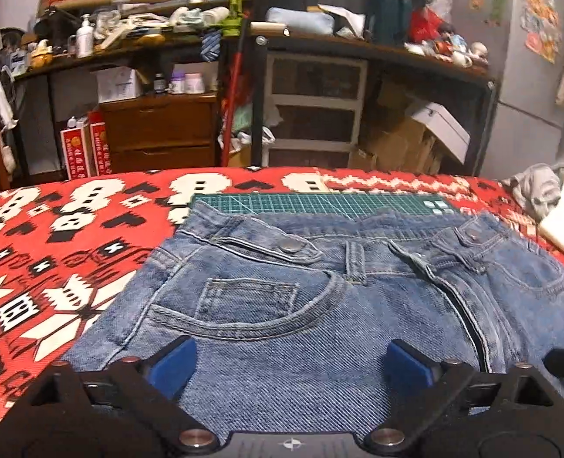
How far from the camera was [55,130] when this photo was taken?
4.798 feet

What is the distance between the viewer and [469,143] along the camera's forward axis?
3.985 feet

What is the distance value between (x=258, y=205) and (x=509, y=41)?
52.93 inches

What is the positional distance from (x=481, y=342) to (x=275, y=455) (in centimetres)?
15.1

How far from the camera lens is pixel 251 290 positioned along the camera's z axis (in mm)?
187

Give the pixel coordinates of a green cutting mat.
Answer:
(319, 206)

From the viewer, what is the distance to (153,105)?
1152 millimetres

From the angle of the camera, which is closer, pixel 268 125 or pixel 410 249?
pixel 410 249

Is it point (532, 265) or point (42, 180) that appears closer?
point (532, 265)

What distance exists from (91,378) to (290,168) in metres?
0.368

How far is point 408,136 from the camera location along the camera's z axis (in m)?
1.246

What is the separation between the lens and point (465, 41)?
3.640 feet

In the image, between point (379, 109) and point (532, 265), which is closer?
point (532, 265)

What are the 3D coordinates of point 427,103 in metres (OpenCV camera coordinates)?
(0.599, -0.544, 1.199)

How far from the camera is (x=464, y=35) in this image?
116.8 cm

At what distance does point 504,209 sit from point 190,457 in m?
0.467

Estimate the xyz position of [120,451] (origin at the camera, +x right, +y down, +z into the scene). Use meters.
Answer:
(-0.032, 0.041, 0.046)

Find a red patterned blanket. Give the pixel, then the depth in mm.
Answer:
(19, 277), 199 mm

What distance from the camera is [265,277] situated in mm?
199
